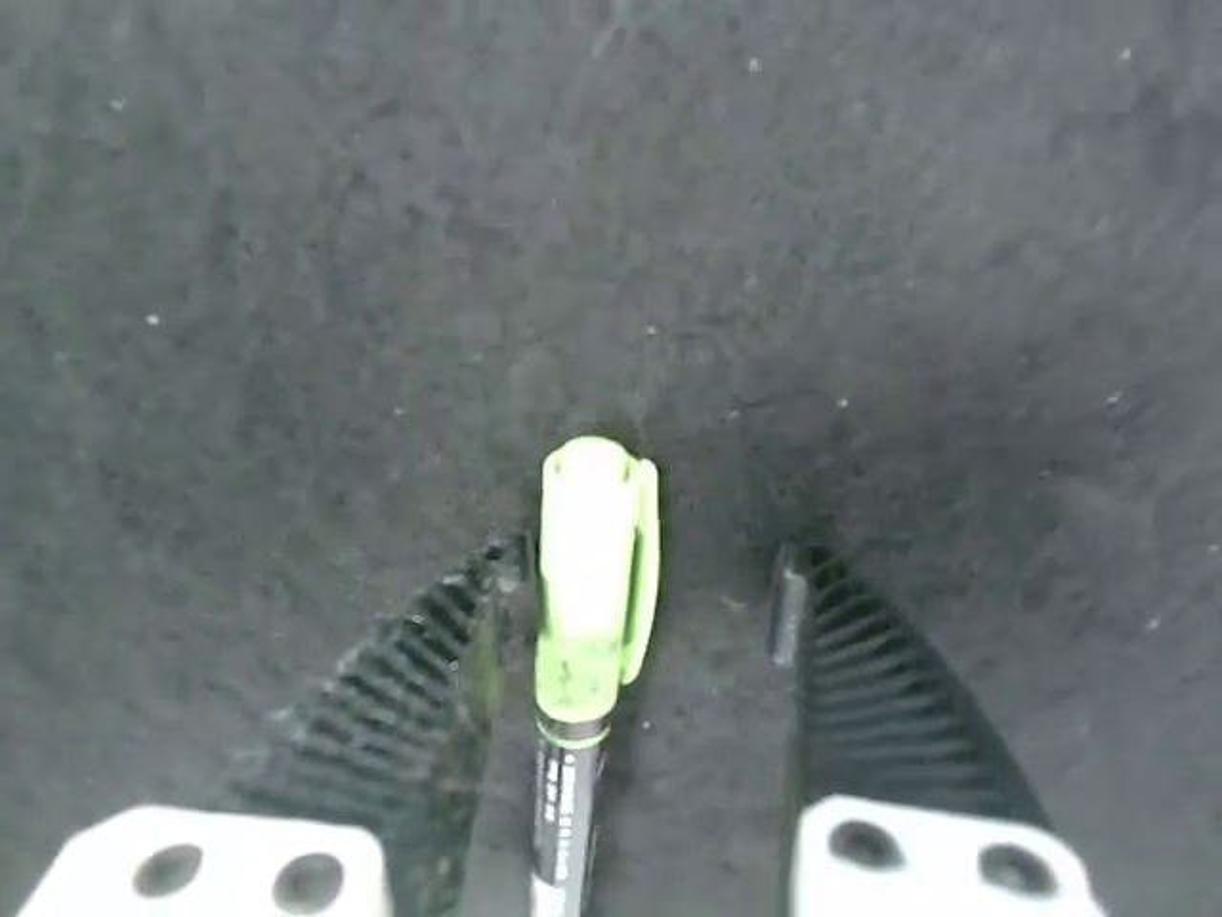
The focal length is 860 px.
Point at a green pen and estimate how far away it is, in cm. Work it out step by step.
Pixel: (600, 553)
Edges: (535, 676), (634, 679)
Size in pixels = sqrt((634 - 535)^2 + (679 - 676)^2) = 99 px
Actual size ≈ 1.5 cm
Distance = focal length * actual size / size in pixels = 860 * 1.5 / 99 = 13.0 cm
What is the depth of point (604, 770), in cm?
14.8
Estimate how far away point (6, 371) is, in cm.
11.8
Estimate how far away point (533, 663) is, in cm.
13.7
